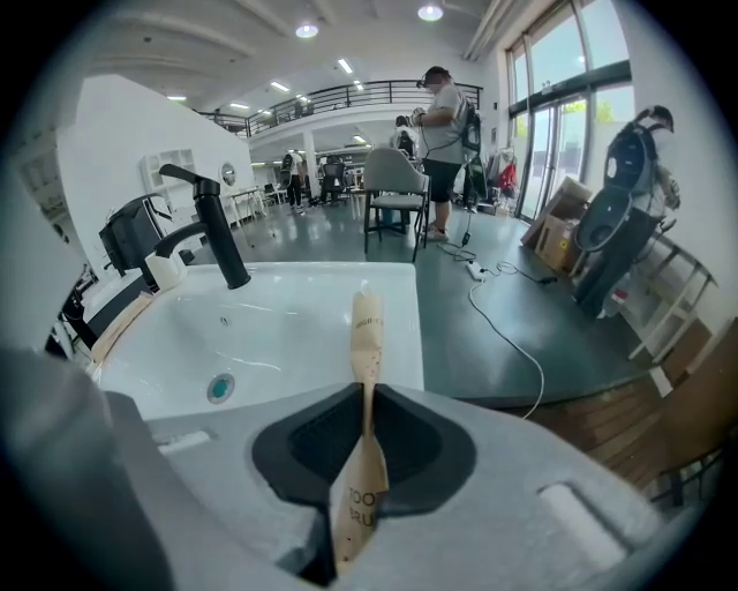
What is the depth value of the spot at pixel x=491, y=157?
about 255.8 cm

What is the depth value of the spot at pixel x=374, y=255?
about 145.8 cm

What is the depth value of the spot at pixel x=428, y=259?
about 137.7 cm

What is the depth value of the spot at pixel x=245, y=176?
about 333.2 cm

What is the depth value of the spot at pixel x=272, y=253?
about 168.5 cm

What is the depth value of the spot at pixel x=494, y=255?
about 143.1 cm

